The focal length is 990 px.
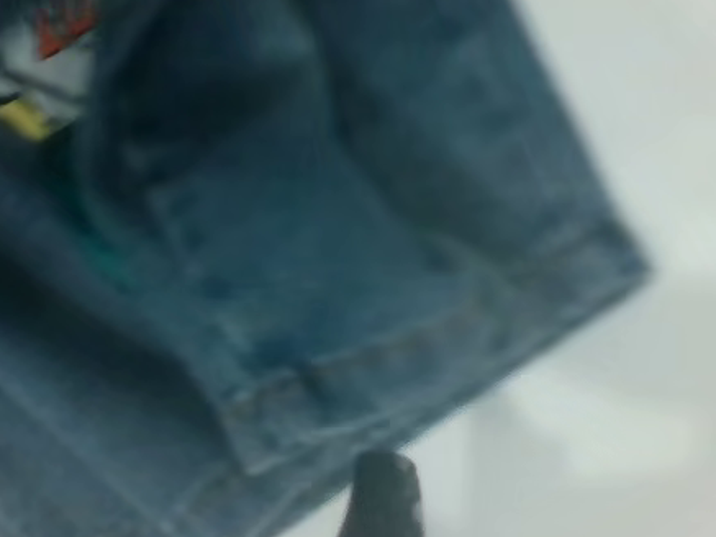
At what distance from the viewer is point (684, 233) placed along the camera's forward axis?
0.277 m

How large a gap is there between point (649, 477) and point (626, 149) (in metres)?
0.089

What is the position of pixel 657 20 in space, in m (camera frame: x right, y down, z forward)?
(0.083, -0.069, 0.283)

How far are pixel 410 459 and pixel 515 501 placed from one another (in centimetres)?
3.0

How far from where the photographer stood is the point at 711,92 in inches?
10.98

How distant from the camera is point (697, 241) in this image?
0.906 ft

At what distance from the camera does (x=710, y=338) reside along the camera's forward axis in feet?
0.900

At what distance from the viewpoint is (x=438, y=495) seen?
0.282 meters

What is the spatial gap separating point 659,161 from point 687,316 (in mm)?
43

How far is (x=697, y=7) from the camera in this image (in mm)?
282

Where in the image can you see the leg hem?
(443, 341)

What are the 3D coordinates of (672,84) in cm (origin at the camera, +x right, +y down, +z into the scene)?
(8.6, -5.1, 28.0)

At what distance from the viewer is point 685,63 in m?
0.281

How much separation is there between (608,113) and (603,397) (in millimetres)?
78

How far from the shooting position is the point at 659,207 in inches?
10.95
